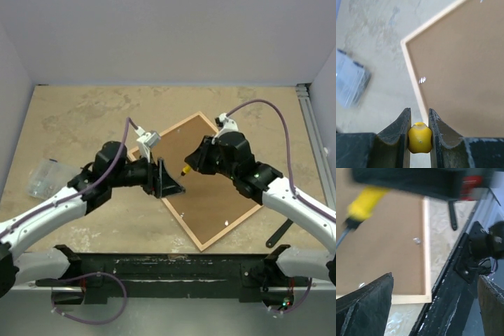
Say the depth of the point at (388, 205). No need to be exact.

Approximately 15 inches.

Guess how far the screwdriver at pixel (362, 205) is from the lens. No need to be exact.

Approximately 6 inches.

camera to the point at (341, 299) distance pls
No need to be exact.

Approximately 4 inches.

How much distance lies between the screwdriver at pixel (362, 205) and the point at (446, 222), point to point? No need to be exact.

Approximately 14 inches.

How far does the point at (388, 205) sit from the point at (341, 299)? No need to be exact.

Approximately 12 inches.

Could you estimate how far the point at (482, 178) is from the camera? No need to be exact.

Approximately 5 inches.

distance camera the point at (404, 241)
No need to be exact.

Approximately 15 inches.

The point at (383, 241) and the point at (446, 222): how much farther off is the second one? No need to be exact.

Approximately 5 inches.

